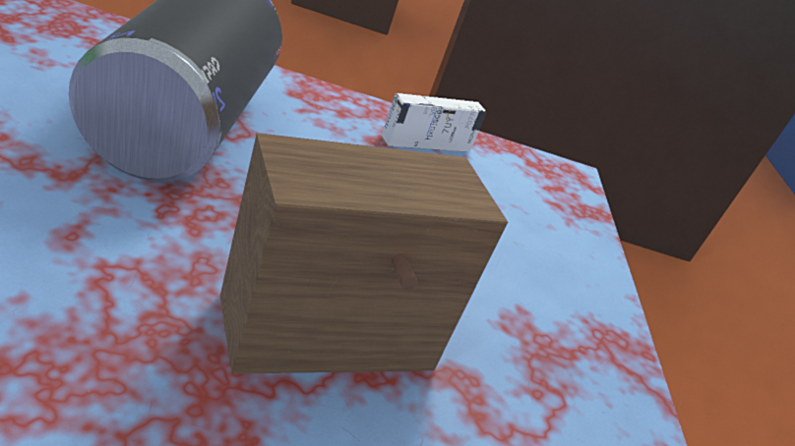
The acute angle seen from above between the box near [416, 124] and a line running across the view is 22 degrees.
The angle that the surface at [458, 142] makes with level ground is 90 degrees.
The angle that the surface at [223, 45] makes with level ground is 38 degrees.
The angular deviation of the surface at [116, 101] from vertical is 0 degrees.
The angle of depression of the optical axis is 33 degrees.
